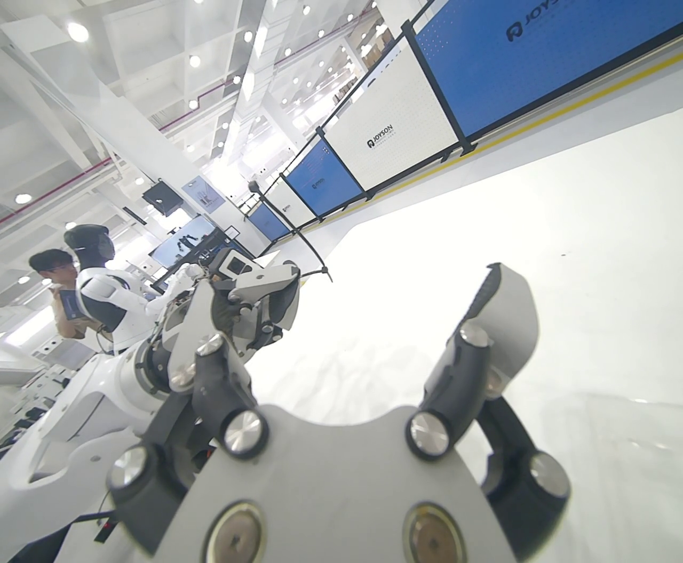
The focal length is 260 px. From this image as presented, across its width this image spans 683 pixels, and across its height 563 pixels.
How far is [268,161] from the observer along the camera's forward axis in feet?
22.275

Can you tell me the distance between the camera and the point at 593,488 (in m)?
0.132

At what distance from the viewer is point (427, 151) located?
236.0 cm

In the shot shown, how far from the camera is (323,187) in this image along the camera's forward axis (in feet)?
11.077

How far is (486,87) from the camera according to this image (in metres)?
1.796

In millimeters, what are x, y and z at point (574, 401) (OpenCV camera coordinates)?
(155, 90, 163)

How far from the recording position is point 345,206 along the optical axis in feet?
11.191

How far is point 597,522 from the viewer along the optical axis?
0.123m

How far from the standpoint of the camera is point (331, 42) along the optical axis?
20.925 feet

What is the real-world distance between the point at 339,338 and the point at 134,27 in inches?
289.97

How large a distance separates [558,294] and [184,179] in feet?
19.628

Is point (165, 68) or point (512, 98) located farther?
point (165, 68)

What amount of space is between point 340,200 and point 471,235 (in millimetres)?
3178

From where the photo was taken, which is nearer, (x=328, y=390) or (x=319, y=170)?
(x=328, y=390)

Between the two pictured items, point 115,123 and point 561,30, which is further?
point 115,123

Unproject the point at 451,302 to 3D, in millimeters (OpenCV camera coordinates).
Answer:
(129, 40, 293)

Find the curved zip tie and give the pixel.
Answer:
(305,240)

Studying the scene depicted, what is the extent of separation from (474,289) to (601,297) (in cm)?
10.4
